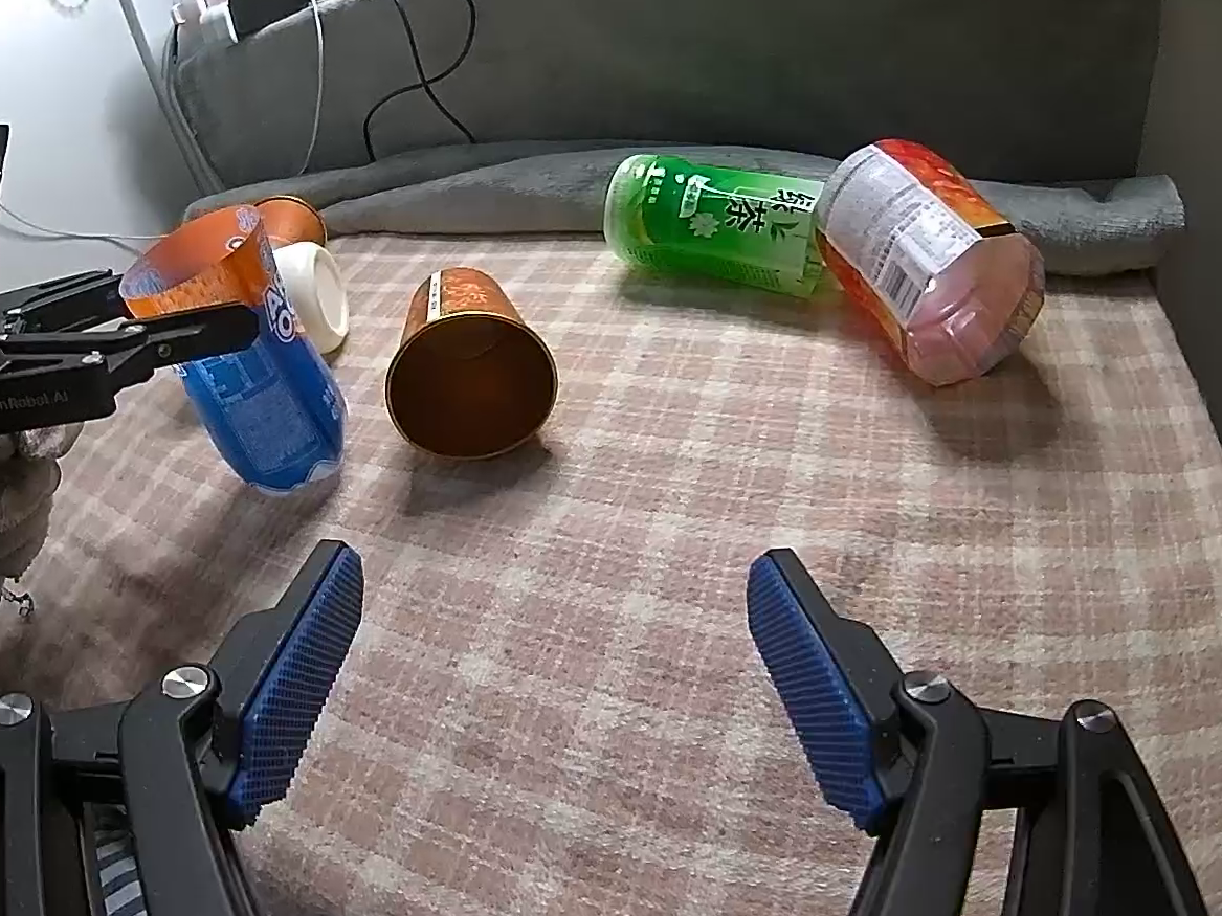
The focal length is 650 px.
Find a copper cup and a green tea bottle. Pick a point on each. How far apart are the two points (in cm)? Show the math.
Copper cup: at (472, 380), depth ≈ 31.0 cm
Green tea bottle: at (676, 215), depth ≈ 32.5 cm
Difference across the image ≈ 13.5 cm
Depth difference = 32.5 − 31.0 = 1.5 cm
Total distance = √(difference across the image² + depth difference²) = √(13.5² + 1.5²) = 13.6 cm
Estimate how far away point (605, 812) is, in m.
0.16
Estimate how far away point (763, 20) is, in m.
0.33
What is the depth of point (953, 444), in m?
0.23
